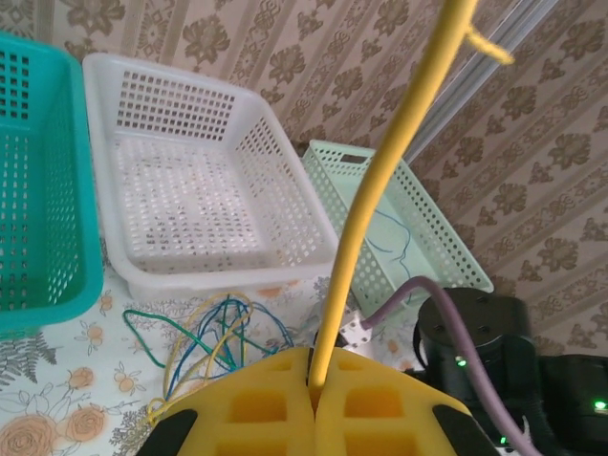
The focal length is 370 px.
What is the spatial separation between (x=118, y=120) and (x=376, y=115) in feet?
1.682

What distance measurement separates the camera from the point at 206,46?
0.529 m

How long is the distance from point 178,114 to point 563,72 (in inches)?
27.28

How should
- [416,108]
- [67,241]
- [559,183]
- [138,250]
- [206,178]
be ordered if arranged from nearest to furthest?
[416,108] → [67,241] → [138,250] → [206,178] → [559,183]

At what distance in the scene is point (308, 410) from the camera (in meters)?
0.064

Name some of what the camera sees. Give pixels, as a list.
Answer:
- yellow cable [347,239]

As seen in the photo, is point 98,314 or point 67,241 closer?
point 67,241

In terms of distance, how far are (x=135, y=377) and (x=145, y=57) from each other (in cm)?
41.0

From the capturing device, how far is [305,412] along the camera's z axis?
2.47 inches

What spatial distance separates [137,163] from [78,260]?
0.820 feet

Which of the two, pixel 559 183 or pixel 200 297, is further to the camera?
pixel 559 183

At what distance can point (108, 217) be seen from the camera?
1.083 ft

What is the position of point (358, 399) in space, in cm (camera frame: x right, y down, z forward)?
(1.1, 3.3, 7.1)

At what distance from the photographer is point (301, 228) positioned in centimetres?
50.5

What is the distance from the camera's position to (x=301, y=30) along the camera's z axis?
570 millimetres

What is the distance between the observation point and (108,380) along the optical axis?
1.128ft

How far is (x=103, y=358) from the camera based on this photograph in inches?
13.90

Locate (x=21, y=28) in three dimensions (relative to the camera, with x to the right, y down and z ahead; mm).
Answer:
(-323, -228, 426)
